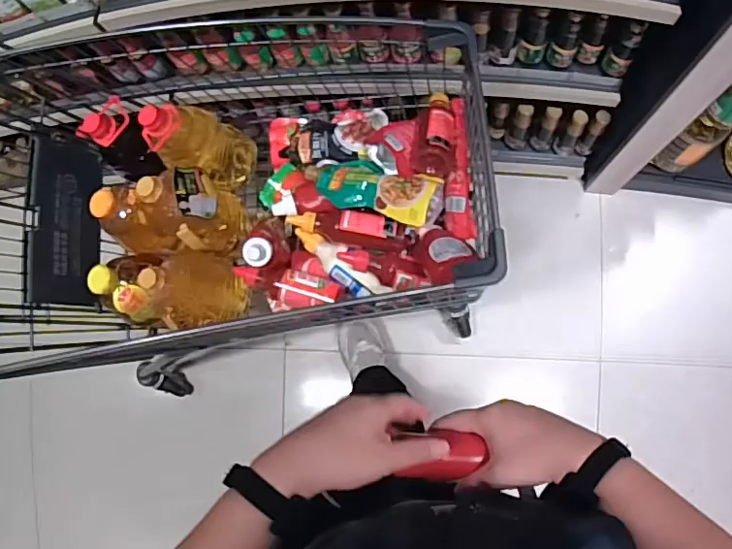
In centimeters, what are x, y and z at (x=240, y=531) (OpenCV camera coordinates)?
(-9.4, 18.5, 40.0)

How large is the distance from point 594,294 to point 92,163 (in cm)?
120.3

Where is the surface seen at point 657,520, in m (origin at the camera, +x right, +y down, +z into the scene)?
(0.229, 0.185, 0.396)

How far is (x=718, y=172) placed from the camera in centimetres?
134.3

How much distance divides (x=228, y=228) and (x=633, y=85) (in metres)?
0.79

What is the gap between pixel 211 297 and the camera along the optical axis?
0.93 m

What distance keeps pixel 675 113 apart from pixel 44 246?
1.09m

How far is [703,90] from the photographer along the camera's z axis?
0.85 m

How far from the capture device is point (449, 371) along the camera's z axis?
4.774 ft

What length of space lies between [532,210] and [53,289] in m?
1.14

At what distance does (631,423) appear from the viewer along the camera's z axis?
1.37 meters

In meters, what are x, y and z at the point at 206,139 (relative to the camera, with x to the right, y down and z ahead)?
(-0.252, -0.220, 0.912)

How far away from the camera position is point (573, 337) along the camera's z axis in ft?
4.74

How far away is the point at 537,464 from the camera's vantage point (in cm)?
47.7

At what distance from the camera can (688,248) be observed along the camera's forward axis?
1.47 m

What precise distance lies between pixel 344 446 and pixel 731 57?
79.0cm

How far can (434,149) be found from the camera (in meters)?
0.85
